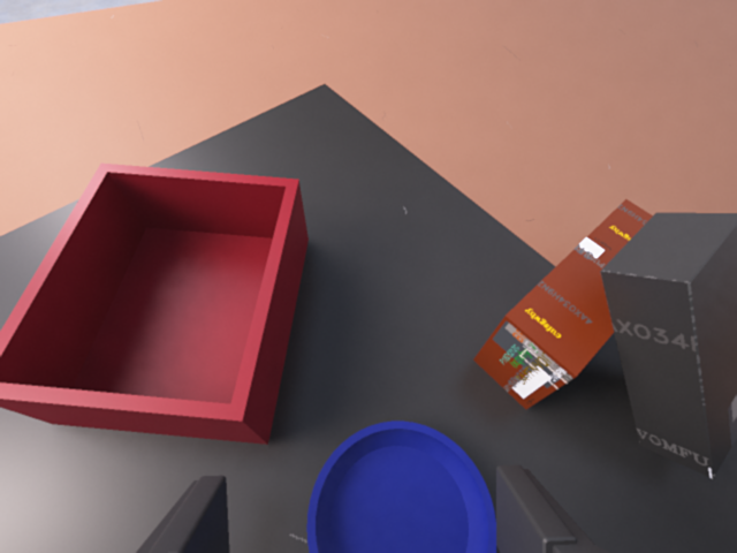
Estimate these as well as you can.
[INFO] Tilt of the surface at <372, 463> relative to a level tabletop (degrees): 0°
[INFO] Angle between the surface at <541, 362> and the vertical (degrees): 0°
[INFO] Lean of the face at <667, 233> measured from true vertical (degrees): 49°
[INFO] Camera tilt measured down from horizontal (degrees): 59°
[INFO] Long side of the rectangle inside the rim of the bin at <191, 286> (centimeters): 10.0 cm
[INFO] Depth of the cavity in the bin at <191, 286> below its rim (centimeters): 4.2 cm
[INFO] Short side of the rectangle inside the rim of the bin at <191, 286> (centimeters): 8.5 cm
